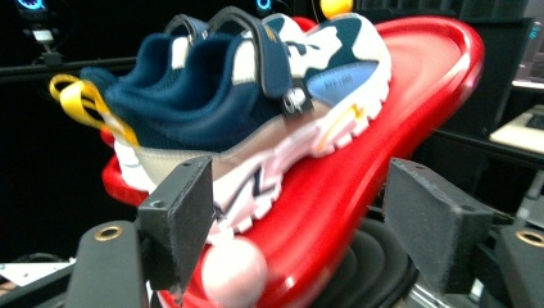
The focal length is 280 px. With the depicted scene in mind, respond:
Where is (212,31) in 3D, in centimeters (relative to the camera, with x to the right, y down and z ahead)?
(-4.5, -9.3, 21.1)

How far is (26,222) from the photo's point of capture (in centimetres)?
101.9

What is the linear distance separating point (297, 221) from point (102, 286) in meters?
0.136

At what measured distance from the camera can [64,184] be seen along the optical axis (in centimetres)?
105.2

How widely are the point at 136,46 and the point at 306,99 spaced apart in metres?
1.081

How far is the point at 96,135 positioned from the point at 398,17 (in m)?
1.325

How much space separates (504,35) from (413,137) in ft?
4.293

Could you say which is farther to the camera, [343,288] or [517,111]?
[517,111]

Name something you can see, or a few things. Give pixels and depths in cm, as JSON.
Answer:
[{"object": "red shelf", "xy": [425, 84], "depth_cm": 20.7}]

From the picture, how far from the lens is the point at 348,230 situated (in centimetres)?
15.9

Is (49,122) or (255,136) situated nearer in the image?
(255,136)

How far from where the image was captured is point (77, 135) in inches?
40.17

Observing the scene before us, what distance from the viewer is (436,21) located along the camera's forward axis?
238mm

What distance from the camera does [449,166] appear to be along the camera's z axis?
1.423 meters

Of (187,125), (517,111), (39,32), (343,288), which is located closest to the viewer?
(187,125)

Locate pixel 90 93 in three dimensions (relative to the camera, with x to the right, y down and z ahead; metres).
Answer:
(-0.130, -0.044, 0.199)

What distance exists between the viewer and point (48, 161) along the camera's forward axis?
0.994 meters

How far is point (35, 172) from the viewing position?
0.982m
